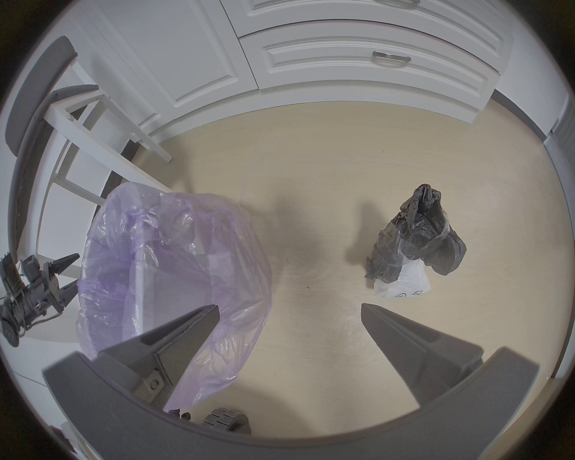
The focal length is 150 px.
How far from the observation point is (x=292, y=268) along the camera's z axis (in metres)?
0.296

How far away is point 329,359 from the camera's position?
0.229 meters

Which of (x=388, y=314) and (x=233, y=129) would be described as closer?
(x=388, y=314)

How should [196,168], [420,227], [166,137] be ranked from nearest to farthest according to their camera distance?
[420,227] < [196,168] < [166,137]

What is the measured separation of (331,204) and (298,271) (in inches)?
5.96

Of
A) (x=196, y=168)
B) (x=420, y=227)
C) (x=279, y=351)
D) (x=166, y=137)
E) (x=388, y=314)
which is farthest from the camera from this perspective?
(x=166, y=137)

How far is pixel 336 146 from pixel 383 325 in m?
0.401

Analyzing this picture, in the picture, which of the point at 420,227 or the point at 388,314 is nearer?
the point at 388,314

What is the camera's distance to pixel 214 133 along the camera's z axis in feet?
1.644

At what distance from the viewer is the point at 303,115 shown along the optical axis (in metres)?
0.421

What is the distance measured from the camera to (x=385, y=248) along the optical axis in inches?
7.10

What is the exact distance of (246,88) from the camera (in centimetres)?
39.0

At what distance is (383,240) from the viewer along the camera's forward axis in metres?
0.191

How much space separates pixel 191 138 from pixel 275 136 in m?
0.408

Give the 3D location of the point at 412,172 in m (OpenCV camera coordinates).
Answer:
(0.297, -0.137, 0.293)

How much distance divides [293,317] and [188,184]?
486mm

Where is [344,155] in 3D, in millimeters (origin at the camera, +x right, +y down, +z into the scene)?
(139, -183, 345)

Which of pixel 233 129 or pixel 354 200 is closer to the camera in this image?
pixel 354 200

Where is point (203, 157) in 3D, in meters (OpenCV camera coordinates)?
(-0.291, -0.254, 0.468)

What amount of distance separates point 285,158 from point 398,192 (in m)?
0.281

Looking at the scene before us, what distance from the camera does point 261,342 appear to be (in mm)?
264

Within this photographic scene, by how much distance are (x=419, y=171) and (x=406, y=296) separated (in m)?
0.290

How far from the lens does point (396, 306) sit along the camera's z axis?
230 mm
